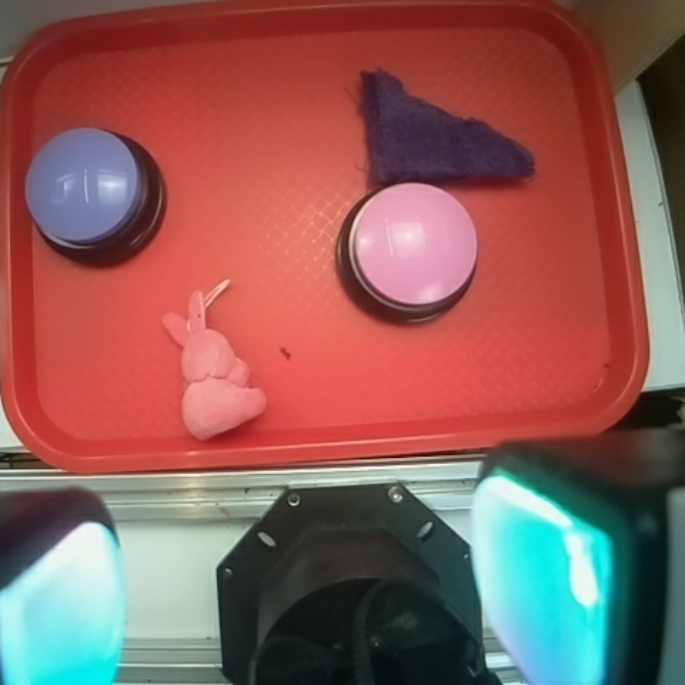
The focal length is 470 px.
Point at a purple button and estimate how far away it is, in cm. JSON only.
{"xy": [90, 189], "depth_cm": 30.2}
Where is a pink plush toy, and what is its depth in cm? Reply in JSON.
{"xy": [211, 384], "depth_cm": 29.4}
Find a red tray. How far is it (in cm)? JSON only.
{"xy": [283, 171], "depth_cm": 33.2}
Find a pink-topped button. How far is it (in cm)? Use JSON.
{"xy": [411, 250], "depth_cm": 29.7}
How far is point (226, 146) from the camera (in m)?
0.333
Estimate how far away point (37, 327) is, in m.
0.327
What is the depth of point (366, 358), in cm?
32.2
